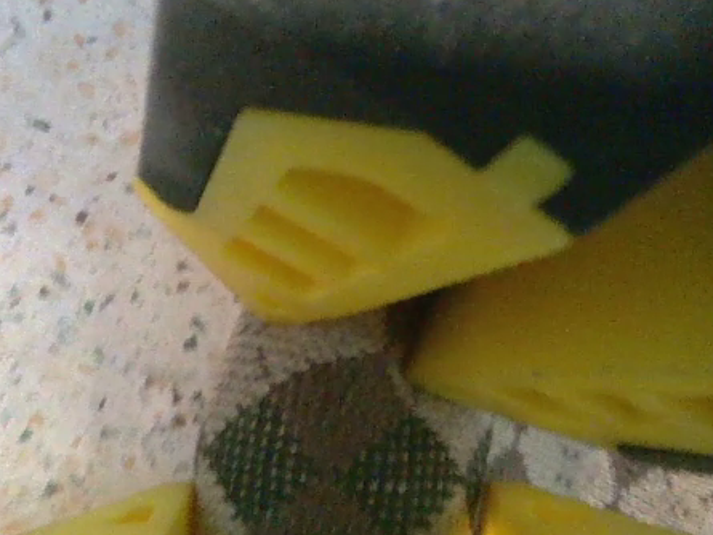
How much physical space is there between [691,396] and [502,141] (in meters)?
0.029

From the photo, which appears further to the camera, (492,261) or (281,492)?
(281,492)

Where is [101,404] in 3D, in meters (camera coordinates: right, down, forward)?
(-0.040, 0.022, 0.097)

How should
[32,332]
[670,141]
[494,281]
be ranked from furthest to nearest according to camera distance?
[32,332] > [494,281] > [670,141]

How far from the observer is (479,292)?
0.228 ft

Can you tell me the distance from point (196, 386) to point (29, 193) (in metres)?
0.041

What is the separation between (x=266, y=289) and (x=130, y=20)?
0.227 feet

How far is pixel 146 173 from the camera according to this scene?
5.1cm

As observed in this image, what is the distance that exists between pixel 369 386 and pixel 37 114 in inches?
2.78

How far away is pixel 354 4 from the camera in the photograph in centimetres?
2.6

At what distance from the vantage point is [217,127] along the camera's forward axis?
1.45 inches

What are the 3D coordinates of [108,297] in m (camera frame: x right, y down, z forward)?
(-0.041, 0.005, 0.101)

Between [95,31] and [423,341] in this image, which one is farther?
[95,31]

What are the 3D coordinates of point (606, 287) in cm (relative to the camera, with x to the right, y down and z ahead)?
(2.0, 0.2, 5.2)

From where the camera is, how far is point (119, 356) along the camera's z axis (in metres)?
0.100

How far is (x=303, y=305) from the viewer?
71 mm

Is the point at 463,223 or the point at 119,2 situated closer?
the point at 463,223

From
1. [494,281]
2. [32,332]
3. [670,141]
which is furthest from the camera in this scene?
[32,332]

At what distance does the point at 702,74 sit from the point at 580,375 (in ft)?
0.107

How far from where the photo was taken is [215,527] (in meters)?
0.079

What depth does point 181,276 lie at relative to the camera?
107mm

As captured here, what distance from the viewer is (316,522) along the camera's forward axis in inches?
3.04
